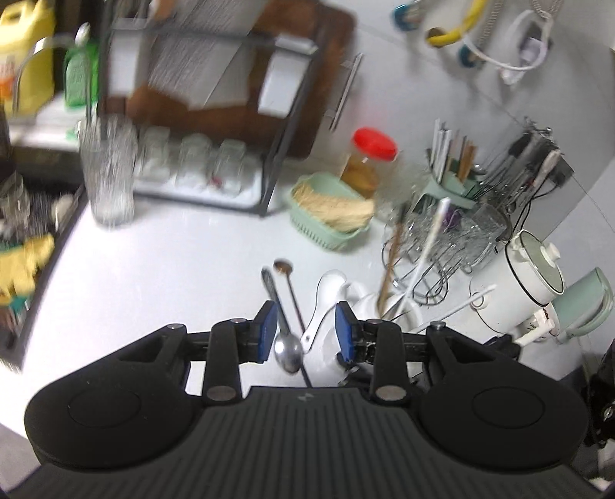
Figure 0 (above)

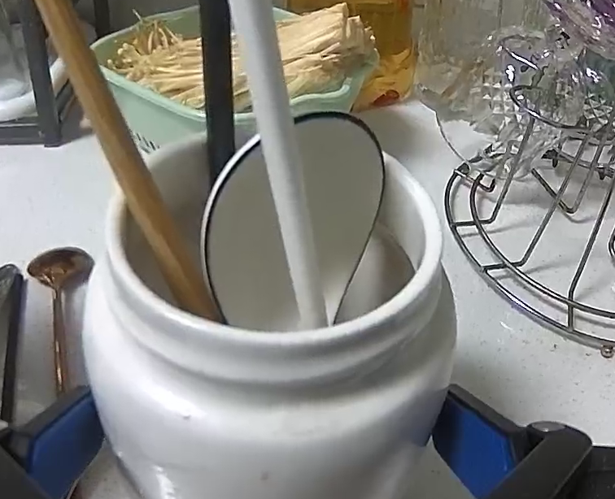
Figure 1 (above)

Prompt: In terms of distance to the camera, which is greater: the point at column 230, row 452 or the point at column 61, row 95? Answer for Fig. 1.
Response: the point at column 61, row 95

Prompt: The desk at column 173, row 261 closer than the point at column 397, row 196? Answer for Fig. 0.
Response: yes

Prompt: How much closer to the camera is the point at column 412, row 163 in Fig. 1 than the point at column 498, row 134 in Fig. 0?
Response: 20.9 cm

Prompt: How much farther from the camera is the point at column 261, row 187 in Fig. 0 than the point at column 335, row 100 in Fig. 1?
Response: 23.8 cm

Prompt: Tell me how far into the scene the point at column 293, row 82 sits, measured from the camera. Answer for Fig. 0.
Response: approximately 34.1 cm

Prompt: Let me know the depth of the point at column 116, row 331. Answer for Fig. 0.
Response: approximately 29.6 cm

